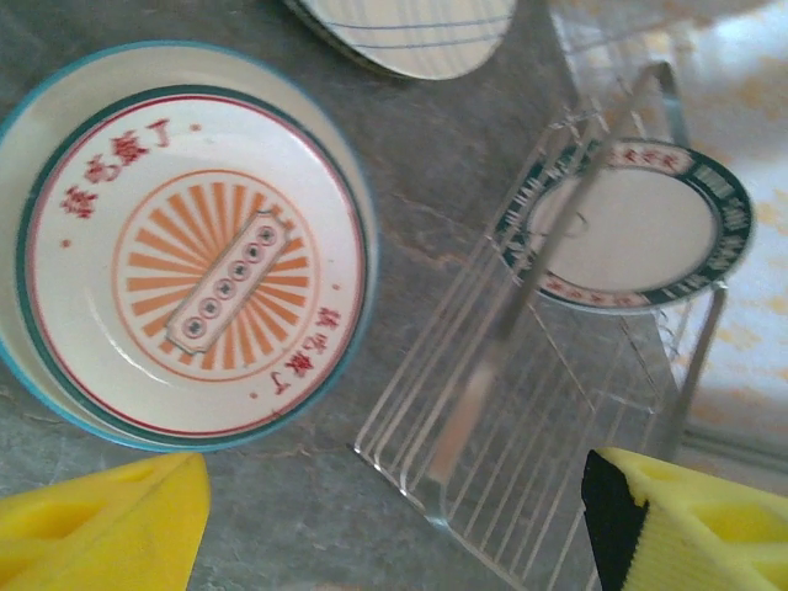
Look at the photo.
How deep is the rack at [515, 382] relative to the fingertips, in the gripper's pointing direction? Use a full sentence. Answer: The approach depth from the fingertips to the rack at [515, 382] is about 32.3 centimetres.
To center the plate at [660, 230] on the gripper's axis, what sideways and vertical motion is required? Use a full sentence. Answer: The alignment correction needed for the plate at [660, 230] in gripper coordinates is 20.0 centimetres to the right and 4.1 centimetres down.
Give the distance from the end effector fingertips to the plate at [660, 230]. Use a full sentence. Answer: Right now, the plate at [660, 230] is 34.8 centimetres from the gripper tips.
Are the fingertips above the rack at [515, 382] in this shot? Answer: No.
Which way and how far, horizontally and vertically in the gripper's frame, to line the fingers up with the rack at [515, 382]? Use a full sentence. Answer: The in-plane displacement from the gripper axis to the rack at [515, 382] amounts to 11.9 centimetres to the right and 21.0 centimetres down.
